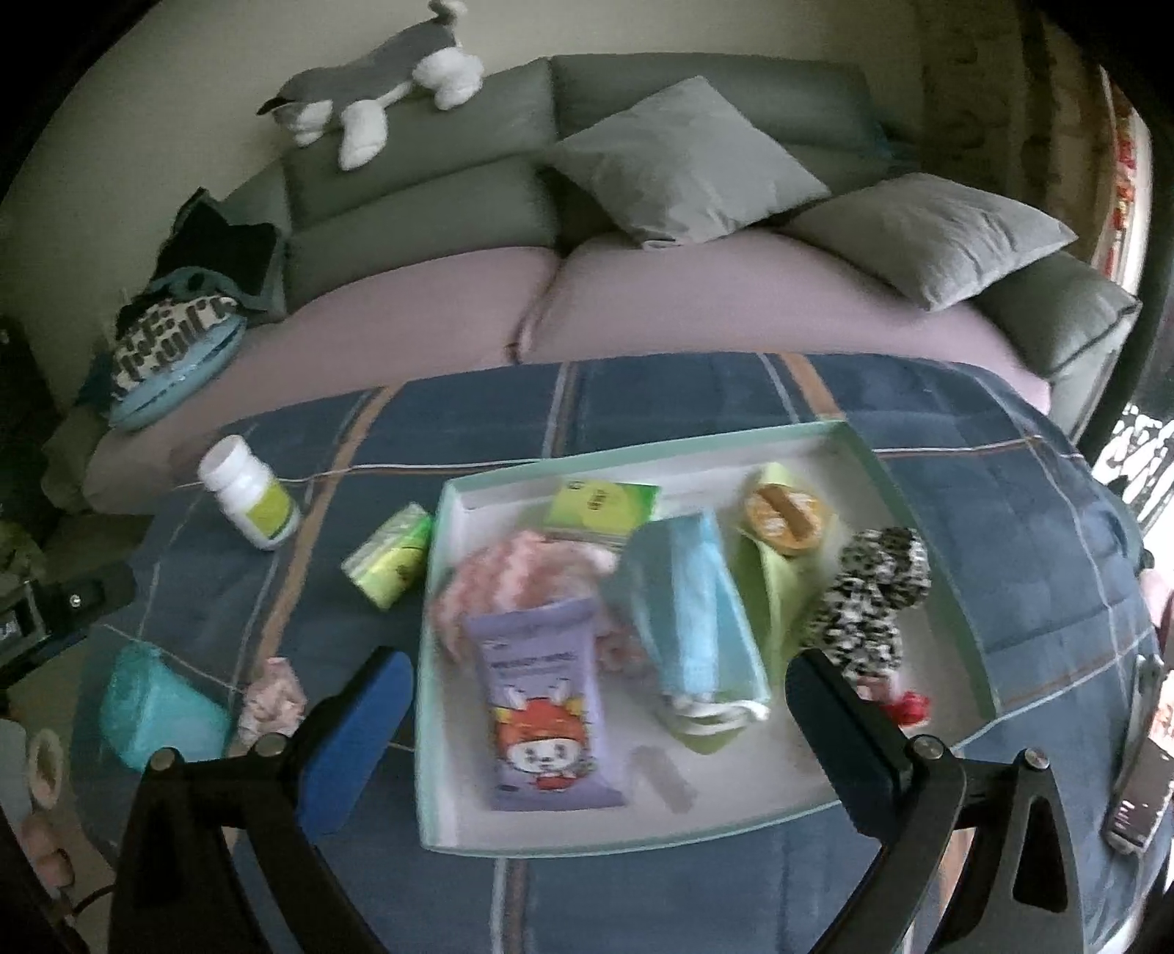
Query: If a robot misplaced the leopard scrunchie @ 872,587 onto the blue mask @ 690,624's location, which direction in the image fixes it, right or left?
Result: right
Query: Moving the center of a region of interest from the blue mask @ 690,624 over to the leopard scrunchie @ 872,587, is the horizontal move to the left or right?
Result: right
